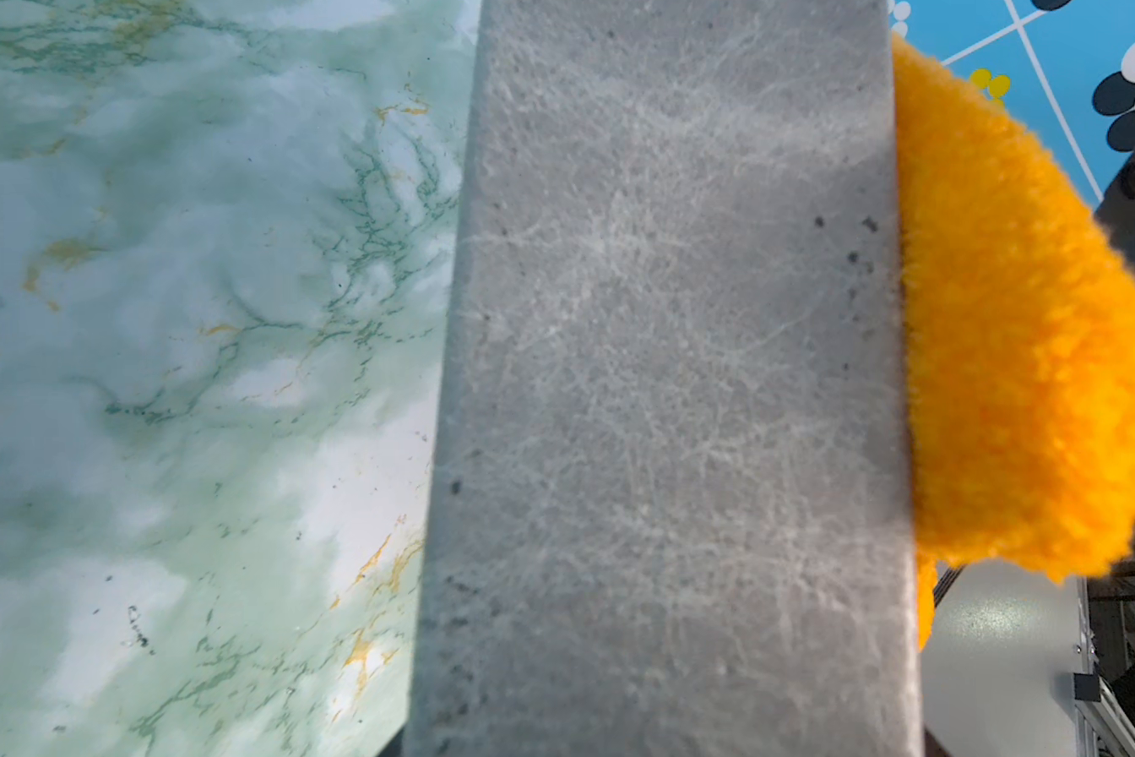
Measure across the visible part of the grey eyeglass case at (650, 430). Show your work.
Physical span ≈ 6.1 cm
Edge pixels: (437, 430), (906, 430)
Span in pixels = 906 - 437 = 469 px
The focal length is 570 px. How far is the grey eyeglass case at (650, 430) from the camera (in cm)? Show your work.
Distance from the camera = focal length · physical span / span in pixels = 570 · 6.1 / 469 = 7.4 cm
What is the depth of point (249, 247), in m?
0.213
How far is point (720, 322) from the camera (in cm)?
7.8
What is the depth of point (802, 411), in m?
0.076
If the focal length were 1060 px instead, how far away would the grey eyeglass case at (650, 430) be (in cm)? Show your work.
Distance from the camera = focal length · physical span / span in pixels = 1060 · 6.1 / 469 = 13.8 cm
